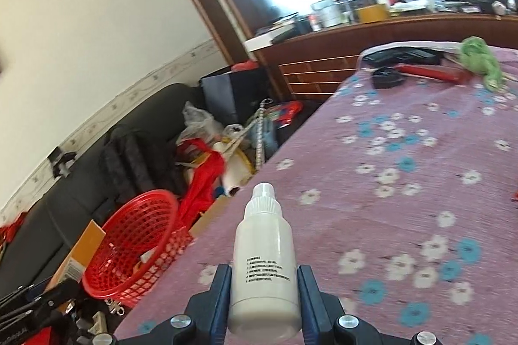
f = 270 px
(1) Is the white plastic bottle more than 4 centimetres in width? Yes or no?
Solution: no
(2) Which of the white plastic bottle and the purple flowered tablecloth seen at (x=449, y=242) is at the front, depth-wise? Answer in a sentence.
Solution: The white plastic bottle is nearer the lens.
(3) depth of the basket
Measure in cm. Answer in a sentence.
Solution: The depth is 46.7 centimetres.
